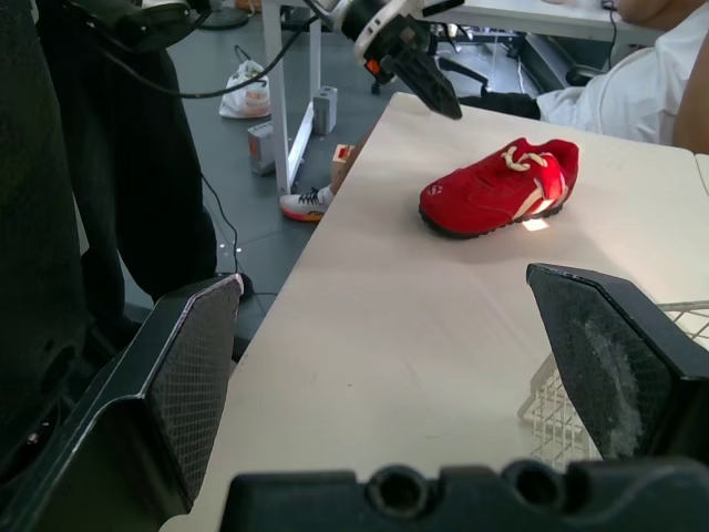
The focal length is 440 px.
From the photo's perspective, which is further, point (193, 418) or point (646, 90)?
point (646, 90)

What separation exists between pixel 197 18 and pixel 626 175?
1.577 feet

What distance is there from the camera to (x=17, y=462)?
0.238 meters

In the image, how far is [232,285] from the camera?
0.099 m

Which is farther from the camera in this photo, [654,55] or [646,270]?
[654,55]

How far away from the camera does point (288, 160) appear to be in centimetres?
161.8

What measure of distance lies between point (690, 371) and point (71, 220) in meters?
0.288

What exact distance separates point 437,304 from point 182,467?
11.72 inches

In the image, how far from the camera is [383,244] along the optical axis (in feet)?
1.299

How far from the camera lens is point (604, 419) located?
73 mm

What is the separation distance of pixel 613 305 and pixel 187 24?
42.6 centimetres

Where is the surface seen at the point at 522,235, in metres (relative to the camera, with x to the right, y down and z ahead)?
(0.161, -0.030, 0.412)

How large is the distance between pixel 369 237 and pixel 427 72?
0.163m

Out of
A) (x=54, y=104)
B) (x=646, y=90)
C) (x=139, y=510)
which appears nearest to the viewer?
(x=139, y=510)

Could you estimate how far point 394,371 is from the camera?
0.306 meters

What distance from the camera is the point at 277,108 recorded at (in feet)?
4.505

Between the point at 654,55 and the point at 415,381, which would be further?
the point at 654,55

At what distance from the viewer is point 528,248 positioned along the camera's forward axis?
0.400 metres

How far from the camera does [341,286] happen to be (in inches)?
14.16

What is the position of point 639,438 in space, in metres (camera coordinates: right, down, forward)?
(0.043, 0.026, 0.065)

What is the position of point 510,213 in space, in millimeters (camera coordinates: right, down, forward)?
(141, -49, 391)

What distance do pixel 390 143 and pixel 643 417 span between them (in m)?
0.480

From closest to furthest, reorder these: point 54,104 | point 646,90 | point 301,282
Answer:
point 54,104
point 301,282
point 646,90
